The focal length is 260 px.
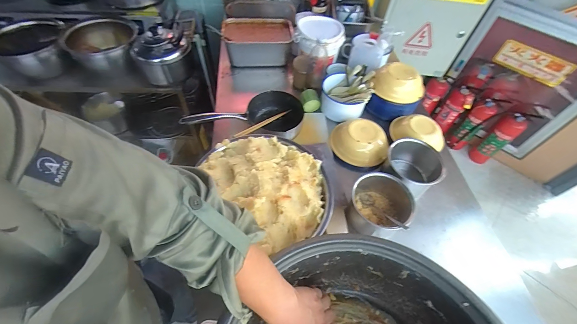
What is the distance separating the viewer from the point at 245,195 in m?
0.594

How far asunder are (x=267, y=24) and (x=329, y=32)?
0.250m

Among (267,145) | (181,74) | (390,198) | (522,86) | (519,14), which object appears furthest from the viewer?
(522,86)

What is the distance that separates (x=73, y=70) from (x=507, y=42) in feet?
6.935

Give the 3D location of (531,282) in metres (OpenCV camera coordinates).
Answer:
(1.402, 0.696, 1.525)

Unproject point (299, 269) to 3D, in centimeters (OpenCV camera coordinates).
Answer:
(2.0, 19.8, 48.4)

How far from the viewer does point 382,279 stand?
1.706 feet

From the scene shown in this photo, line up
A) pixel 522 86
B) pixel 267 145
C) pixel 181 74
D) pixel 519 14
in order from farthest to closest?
pixel 522 86 > pixel 519 14 > pixel 181 74 > pixel 267 145

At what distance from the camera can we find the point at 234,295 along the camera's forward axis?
297 millimetres

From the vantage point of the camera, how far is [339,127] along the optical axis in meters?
0.886

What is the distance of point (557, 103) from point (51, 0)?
2.700 meters

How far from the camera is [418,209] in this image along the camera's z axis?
2.527ft

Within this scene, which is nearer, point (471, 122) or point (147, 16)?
point (147, 16)

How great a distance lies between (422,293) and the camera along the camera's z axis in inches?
18.38

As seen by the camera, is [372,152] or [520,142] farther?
[520,142]

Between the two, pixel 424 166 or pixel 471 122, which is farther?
pixel 471 122

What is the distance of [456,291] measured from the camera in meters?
0.412

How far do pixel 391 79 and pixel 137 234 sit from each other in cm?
91.3

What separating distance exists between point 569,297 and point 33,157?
7.473ft

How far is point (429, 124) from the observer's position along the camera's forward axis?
2.707ft

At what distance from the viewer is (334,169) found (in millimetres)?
804

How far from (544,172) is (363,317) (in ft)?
6.301

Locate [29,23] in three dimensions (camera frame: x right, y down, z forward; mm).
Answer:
(-1065, -572, 1089)
